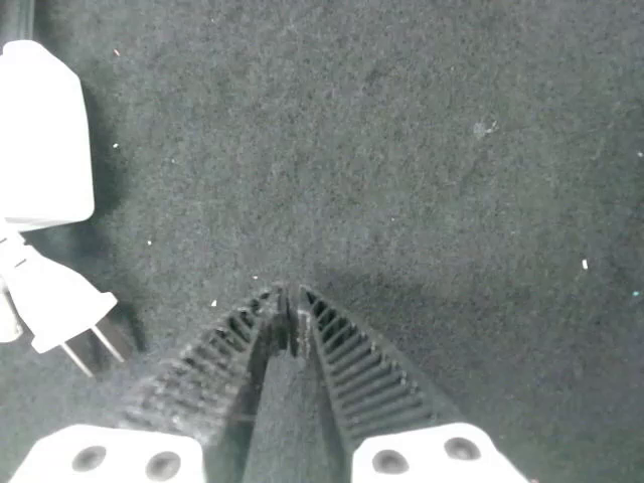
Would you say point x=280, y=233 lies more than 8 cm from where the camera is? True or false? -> true
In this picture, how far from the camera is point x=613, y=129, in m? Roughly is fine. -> approx. 0.13 m
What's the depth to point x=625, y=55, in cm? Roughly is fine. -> approx. 13 cm
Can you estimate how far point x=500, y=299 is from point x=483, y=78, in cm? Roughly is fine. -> approx. 6 cm
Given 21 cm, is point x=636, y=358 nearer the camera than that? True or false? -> true
